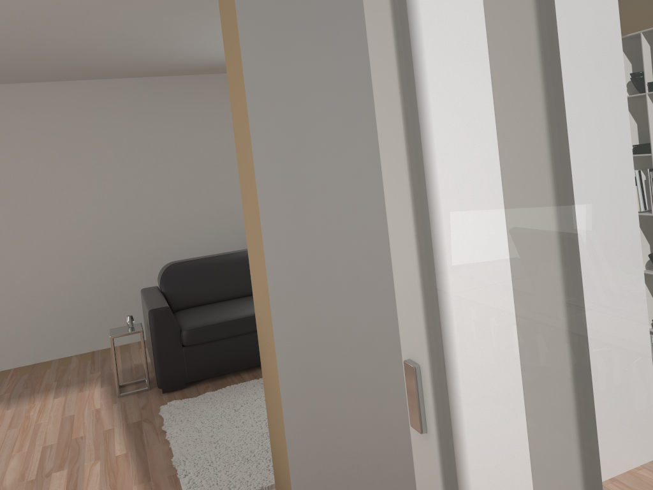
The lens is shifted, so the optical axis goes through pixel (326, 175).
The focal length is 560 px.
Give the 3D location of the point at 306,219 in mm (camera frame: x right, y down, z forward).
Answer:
(-73, 161, 2049)

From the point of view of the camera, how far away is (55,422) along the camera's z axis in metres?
3.89

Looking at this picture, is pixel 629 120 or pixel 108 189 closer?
pixel 629 120

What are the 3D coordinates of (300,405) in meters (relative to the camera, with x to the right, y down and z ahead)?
(-0.09, 0.83, 2.03)

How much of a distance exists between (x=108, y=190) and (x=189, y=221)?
0.85 m

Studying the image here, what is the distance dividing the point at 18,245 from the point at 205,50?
2.56 m

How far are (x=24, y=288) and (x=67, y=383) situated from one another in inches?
44.3

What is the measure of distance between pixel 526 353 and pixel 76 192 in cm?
525

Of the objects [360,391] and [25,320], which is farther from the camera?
[25,320]

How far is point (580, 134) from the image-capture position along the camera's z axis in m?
0.79

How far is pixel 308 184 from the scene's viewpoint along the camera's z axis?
2054 mm

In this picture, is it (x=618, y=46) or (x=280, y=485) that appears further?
(x=280, y=485)

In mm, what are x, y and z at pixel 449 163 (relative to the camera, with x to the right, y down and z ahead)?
(238, -23, 1090)

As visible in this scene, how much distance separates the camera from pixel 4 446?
3611mm

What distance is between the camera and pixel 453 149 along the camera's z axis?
107 centimetres

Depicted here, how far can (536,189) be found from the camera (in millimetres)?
879

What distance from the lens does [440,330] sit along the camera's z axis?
1.19 m

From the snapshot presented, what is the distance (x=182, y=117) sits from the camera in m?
5.80

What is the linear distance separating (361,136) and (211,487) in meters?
1.97

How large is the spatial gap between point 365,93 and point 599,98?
1426 mm

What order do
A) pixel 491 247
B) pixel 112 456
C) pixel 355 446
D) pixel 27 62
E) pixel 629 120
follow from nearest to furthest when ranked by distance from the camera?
pixel 629 120
pixel 491 247
pixel 355 446
pixel 112 456
pixel 27 62

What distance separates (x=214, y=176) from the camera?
19.4ft

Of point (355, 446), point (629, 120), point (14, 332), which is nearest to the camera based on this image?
point (629, 120)
